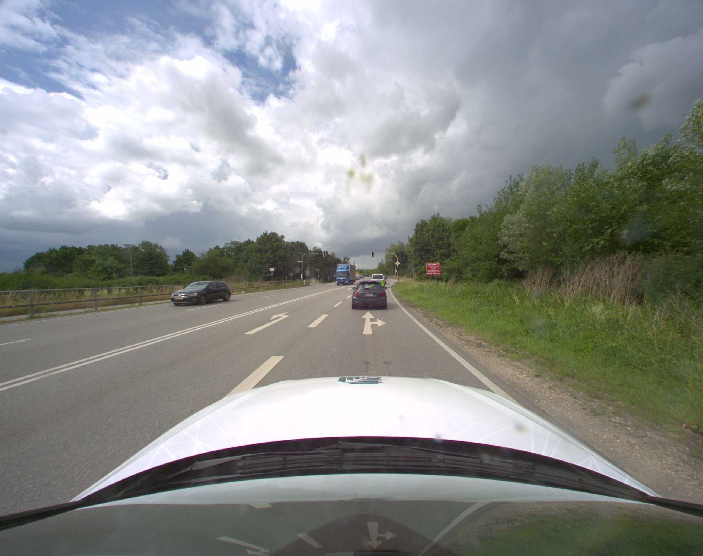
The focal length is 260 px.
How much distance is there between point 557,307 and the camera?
847 centimetres

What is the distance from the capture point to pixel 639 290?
301 inches

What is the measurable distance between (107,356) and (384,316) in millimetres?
8034

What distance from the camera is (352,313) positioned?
37.4 ft

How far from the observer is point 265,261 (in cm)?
4641

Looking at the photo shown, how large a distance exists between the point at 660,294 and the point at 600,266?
273 cm

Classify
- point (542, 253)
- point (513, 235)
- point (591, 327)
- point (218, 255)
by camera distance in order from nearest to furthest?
point (591, 327) < point (542, 253) < point (513, 235) < point (218, 255)

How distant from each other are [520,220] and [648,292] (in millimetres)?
8685

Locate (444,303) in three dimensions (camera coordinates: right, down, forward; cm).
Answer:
(433, 132, 1294)

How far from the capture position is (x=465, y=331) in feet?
23.9

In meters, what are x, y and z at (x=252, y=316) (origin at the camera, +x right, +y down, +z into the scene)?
(-4.32, 1.62, 10.93)

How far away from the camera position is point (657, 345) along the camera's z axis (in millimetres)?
4623

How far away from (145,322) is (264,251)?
45151mm

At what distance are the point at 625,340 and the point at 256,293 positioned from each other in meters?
26.9

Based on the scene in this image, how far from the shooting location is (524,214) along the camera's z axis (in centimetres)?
1362

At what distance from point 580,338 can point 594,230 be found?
254 inches

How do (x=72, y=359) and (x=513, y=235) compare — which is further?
(x=513, y=235)

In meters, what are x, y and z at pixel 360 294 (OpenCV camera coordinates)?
(0.21, 0.83, 12.32)

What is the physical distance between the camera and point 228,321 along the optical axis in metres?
9.47

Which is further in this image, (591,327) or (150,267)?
(150,267)

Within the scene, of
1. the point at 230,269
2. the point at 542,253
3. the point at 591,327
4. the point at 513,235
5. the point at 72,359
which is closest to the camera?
the point at 72,359

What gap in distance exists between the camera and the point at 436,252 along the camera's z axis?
128 feet

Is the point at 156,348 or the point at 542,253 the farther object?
the point at 542,253
